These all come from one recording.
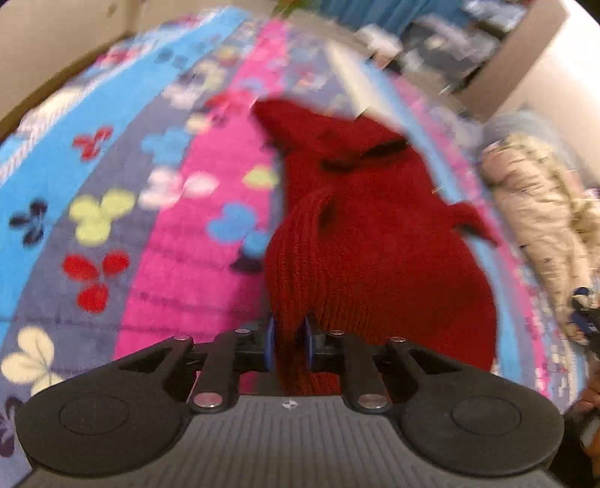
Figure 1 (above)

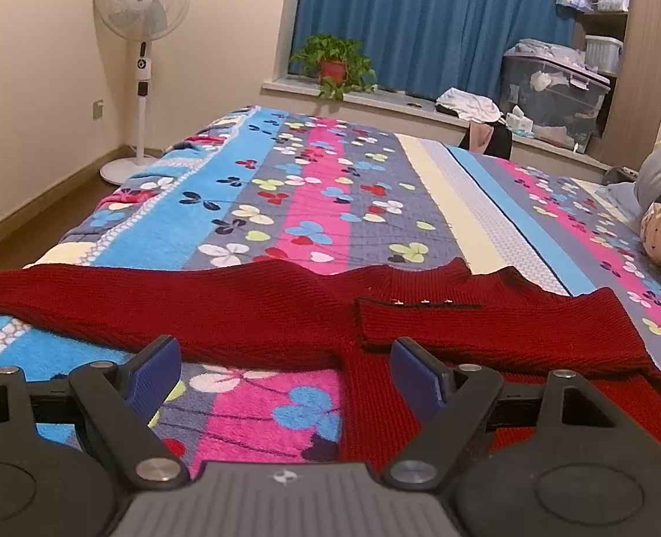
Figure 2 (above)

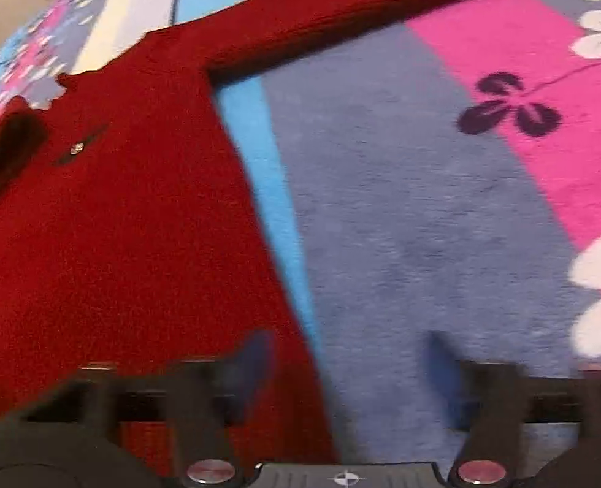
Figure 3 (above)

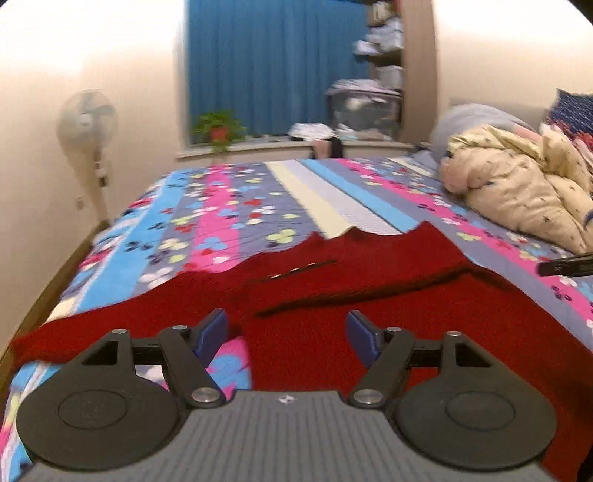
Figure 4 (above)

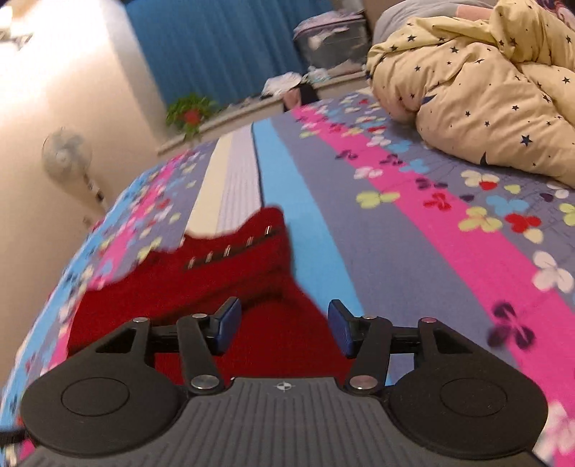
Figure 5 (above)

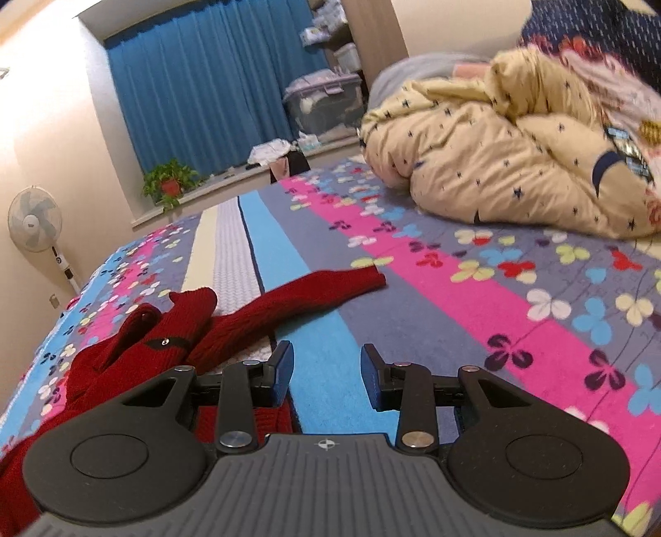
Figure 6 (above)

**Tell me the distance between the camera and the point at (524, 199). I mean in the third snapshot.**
20.2 centimeters

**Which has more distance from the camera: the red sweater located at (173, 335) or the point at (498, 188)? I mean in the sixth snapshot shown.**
The point at (498, 188)

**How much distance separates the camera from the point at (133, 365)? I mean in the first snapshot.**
7.2 centimeters

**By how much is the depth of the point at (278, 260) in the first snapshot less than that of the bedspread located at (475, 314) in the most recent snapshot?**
21.3 centimeters

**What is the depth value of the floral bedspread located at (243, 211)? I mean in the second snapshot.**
71.9 centimeters

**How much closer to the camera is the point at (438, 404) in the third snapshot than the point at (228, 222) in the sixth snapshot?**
96.4 centimeters

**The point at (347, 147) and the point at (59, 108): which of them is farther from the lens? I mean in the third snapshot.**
The point at (59, 108)

